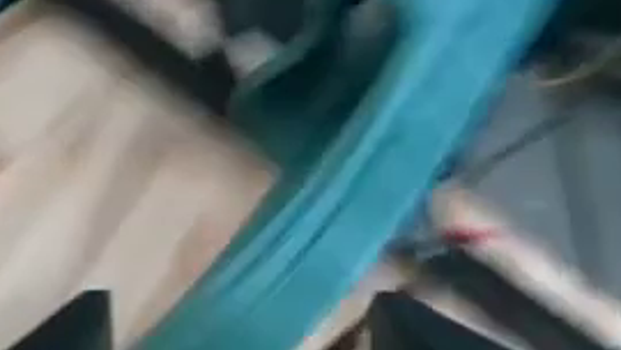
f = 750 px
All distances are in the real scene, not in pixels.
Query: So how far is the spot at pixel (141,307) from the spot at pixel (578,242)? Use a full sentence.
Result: A straight line from the spot at pixel (141,307) to the spot at pixel (578,242) would be 292.8 centimetres long.
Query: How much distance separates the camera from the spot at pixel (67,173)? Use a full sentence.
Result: Looking through the camera, the spot at pixel (67,173) is about 53.4 centimetres away.
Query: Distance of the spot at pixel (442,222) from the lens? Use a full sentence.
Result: The spot at pixel (442,222) is at a depth of 78.9 centimetres.
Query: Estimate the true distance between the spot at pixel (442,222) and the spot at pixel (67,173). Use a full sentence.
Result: The straight-line distance between the spot at pixel (442,222) and the spot at pixel (67,173) is 40.4 centimetres.
